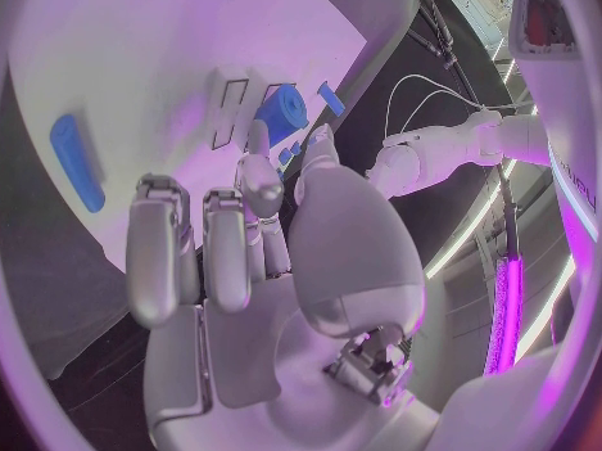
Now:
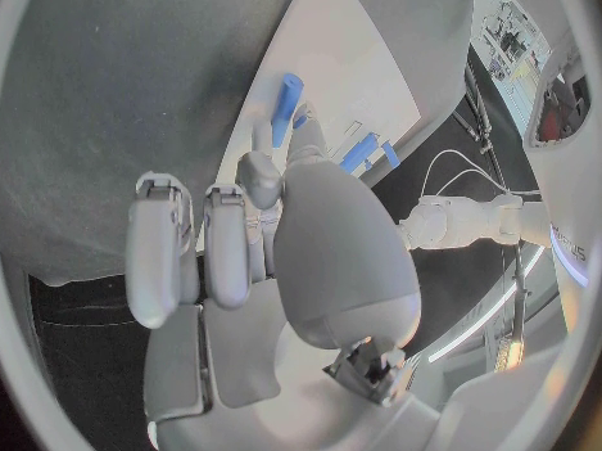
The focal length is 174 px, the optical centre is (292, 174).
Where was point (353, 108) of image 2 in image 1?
[224, 63]
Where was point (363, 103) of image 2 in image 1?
[241, 48]
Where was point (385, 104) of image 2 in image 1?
[293, 36]
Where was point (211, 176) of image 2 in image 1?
[88, 237]
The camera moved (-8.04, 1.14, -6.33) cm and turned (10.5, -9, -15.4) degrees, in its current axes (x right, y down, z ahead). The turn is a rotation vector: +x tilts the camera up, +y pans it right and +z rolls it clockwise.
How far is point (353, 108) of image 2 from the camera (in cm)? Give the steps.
In image 1: (224, 63)
Lens distortion: too large to triangulate
Depth ≈ 17.9 cm
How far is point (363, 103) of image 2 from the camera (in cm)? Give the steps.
In image 1: (241, 48)
Lens distortion: too large to triangulate
Depth ≈ 17.9 cm
